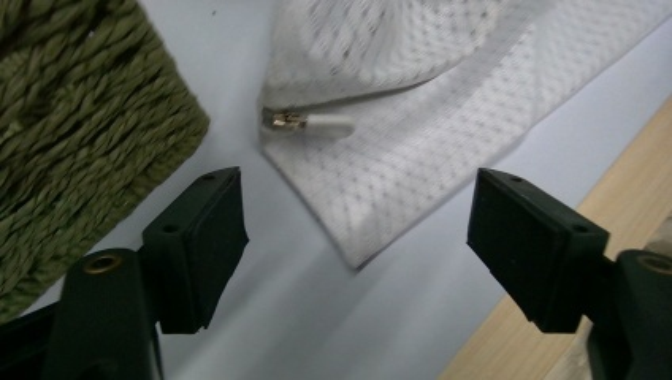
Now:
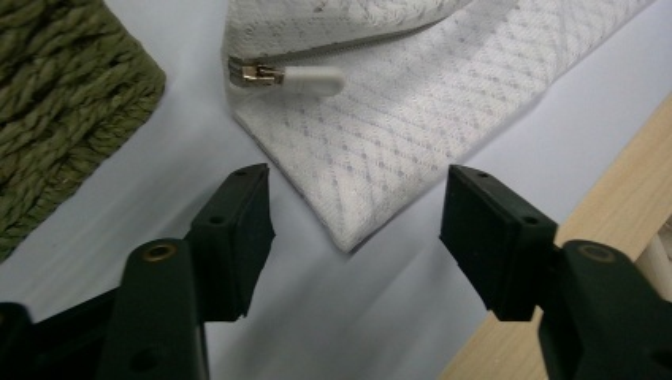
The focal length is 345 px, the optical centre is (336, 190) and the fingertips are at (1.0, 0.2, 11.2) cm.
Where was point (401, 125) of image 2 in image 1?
[402, 162]
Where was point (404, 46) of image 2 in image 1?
[406, 96]
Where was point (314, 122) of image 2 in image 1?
[329, 158]
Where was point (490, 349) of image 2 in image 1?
[488, 355]
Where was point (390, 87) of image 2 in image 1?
[393, 130]
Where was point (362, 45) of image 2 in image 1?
[370, 97]
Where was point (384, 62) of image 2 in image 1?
[388, 109]
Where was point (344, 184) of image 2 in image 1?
[353, 210]
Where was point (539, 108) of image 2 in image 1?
[519, 149]
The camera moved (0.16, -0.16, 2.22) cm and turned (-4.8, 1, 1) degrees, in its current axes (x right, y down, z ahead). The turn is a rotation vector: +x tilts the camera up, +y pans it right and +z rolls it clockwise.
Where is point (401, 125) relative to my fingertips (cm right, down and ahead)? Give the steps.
Match in image 1: (402, 162)
Lens distortion: small
Without the rotation = (402, 162) rotated by (4.8, -1, -1) degrees = (396, 132)
Parallax in y = 132 - 125 = 7 px, too small to triangulate
Depth by eye ~ 12.3 cm
Right of the camera = (x - centre x) * depth / focal length = (401 - 336) * 12.3 / 345 = 2.3 cm
Down from the camera = (y - centre y) * depth / focal length = (125 - 190) * 12.3 / 345 = -2.3 cm
From the fingertips = (right, down, depth) - fingertips = (2.3, -2.3, 12.3) - (1.0, 0.2, 11.2) = (1.3, -2.5, 1.1) cm
Is that point where the fingertips would close? no
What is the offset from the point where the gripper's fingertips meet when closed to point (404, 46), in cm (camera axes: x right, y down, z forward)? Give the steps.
Match in image 1: (406, 96)
Lens distortion: small
Without the rotation = (406, 96) rotated by (4.8, -1, -1) degrees = (400, 63)
Parallax in y = 63 - 46 = 17 px
Pixels from centre = 63 - 190 = -127 px
Depth = (focal length * move down - pixels from centre * move ahead) / parallax = (345 * (-0.16) - (-127) * 2.22) / 17 = (-55.2 - (-281.94)) / 17 = 226.74 / 17 = 13.3 cm
Right of the camera = (x - centre x) * depth / focal length = (404 - 336) * 13.3 / 345 = 2.6 cm
Down from the camera = (y - centre y) * depth / focal length = (46 - 190) * 13.3 / 345 = -5.6 cm
From the fingertips = (right, down, depth) - fingertips = (2.6, -5.6, 13.3) - (1.0, 0.2, 11.2) = (1.6, -5.8, 2.1) cm
Is that point where the fingertips would close? no
